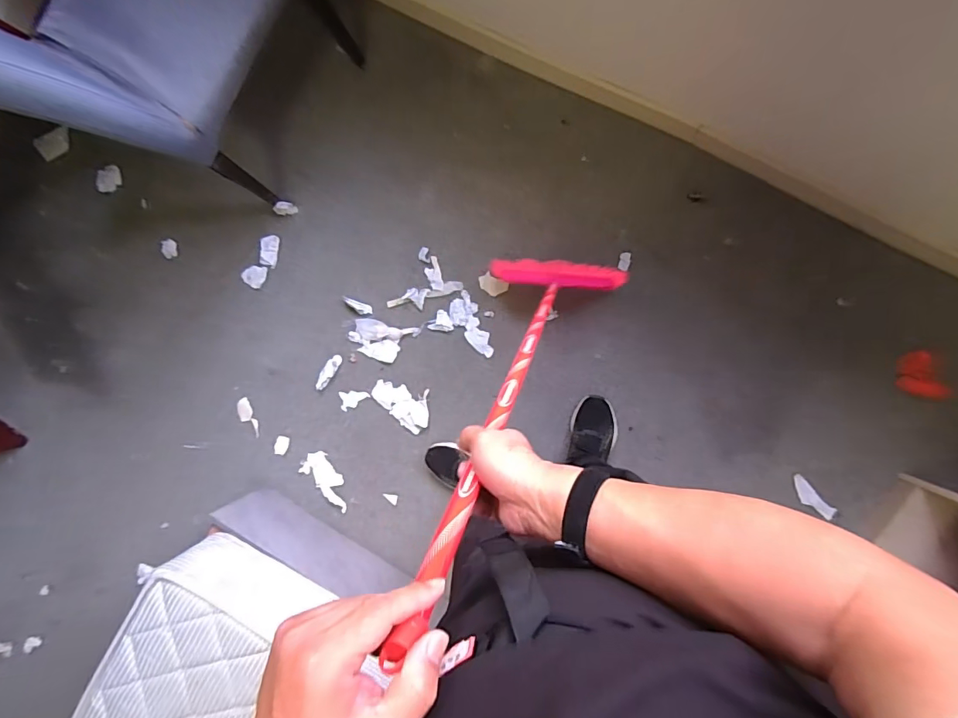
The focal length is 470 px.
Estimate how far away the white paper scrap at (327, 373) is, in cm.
140.0
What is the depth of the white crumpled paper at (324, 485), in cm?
142.3
